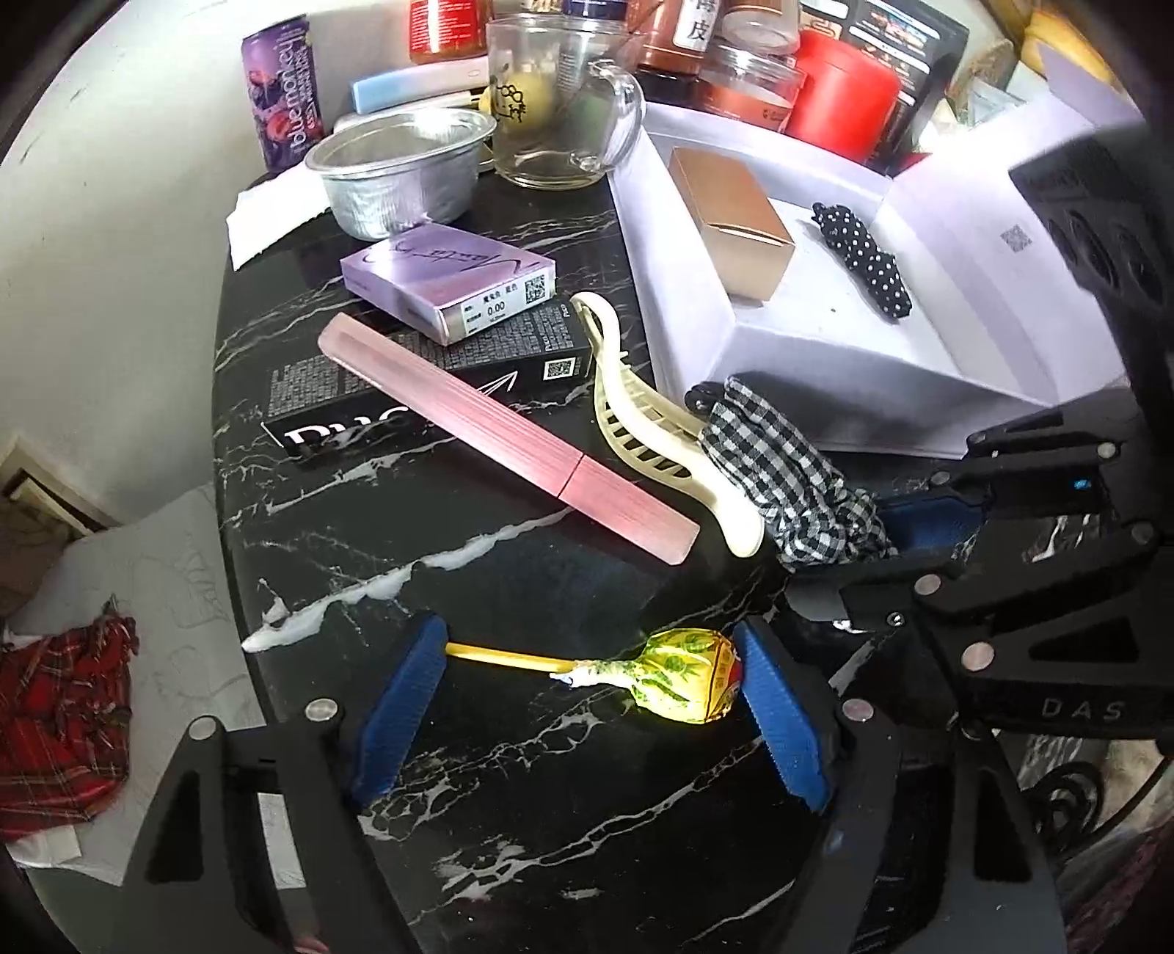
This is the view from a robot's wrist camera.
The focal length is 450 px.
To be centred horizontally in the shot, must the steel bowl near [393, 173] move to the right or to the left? right
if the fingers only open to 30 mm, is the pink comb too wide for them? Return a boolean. false
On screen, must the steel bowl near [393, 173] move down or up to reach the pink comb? down
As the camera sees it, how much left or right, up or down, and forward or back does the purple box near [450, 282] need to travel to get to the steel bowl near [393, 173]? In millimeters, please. 36 left / 66 up / 9 forward
